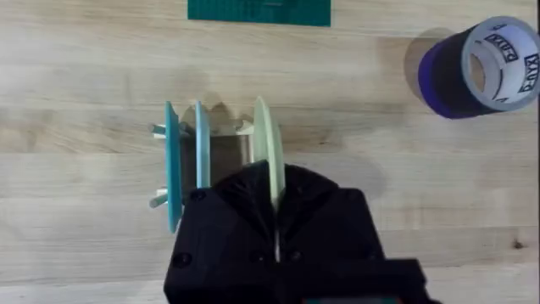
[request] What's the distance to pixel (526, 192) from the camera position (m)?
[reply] 0.385
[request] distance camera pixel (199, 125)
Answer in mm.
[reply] 237
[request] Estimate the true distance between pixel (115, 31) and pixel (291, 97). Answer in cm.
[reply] 20.3
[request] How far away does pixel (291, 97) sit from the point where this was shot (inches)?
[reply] 13.9
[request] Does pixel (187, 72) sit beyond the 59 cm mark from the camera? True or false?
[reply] false
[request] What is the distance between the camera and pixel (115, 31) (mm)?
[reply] 334
